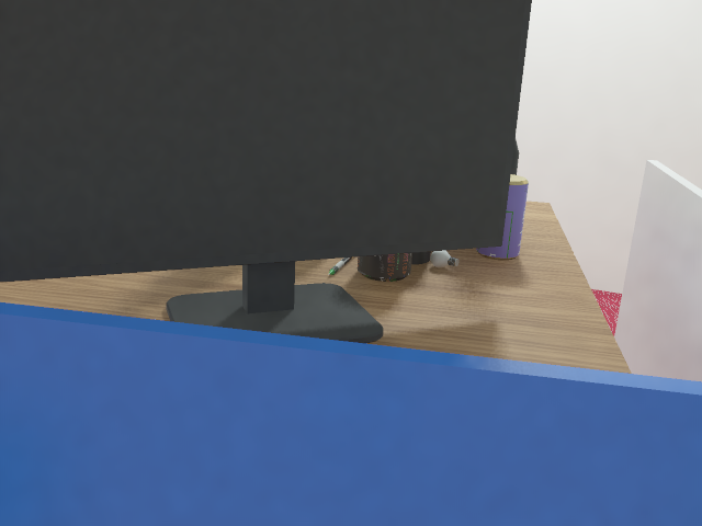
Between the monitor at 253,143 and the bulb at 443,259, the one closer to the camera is the monitor.
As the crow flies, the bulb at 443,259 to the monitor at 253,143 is 14.9 in.
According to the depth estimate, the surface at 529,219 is 51.9 in from the camera.
